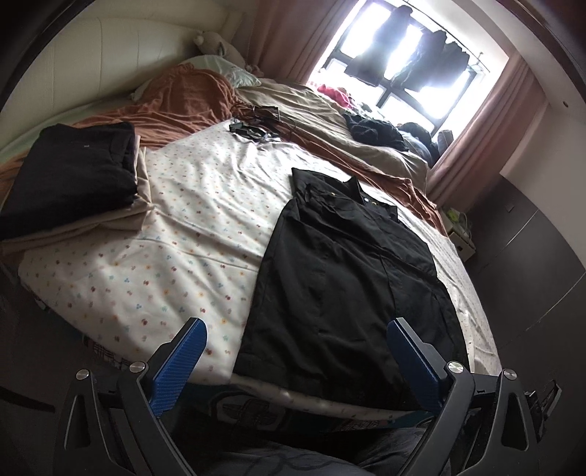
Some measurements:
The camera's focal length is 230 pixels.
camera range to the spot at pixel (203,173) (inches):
17.2
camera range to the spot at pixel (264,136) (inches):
28.3
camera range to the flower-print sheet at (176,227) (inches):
12.4
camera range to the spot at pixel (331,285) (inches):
14.5
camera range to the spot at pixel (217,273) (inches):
11.8
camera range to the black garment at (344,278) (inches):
15.6
